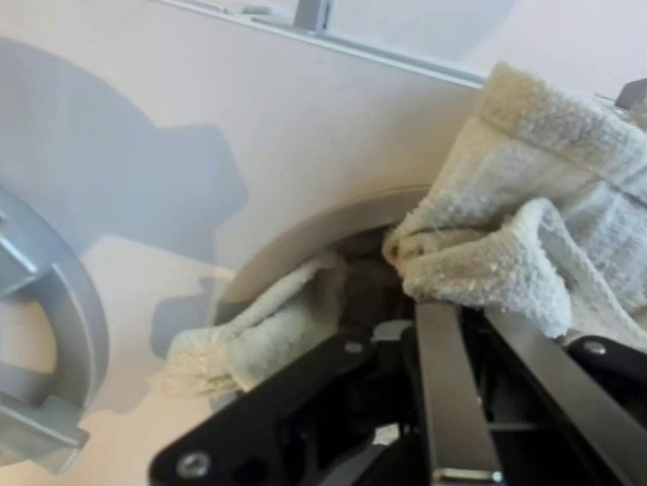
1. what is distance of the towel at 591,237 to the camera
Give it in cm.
13.1 cm from the camera.
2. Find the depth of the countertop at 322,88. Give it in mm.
About 143 mm.
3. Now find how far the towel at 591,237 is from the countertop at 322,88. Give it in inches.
I'd say 3.4 in.
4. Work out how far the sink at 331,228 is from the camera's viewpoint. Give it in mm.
The depth is 161 mm.
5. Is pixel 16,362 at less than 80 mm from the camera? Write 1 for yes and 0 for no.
0
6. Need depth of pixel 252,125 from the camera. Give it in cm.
Pixel 252,125 sits about 14.9 cm away.
